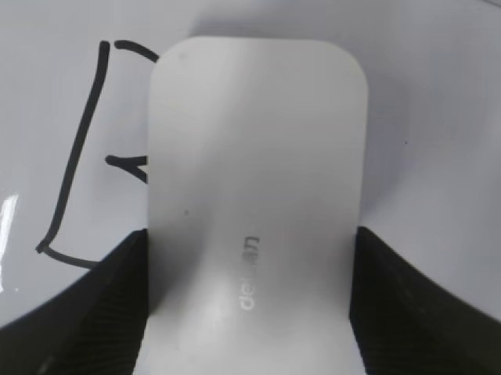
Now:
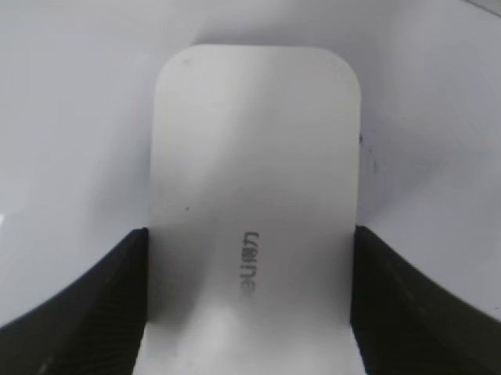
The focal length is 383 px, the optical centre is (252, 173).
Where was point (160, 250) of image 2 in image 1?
moved
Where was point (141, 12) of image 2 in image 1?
out of view
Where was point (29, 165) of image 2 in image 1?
out of view
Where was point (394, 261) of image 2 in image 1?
on the gripper
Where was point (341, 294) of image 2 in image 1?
moved
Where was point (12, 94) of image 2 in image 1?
out of view
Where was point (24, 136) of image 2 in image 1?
out of view
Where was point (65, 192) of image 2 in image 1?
out of view
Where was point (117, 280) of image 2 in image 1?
on the gripper
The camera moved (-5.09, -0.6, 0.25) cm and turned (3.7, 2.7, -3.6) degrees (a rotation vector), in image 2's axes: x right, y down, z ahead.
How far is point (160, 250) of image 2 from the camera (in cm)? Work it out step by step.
Same point in image 1: it moved, so can't triangulate
Estimated depth ≈ 10.9 cm
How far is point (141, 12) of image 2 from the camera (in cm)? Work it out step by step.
Same point in image 1: out of view, so can't triangulate
Estimated depth ≈ 14.4 cm
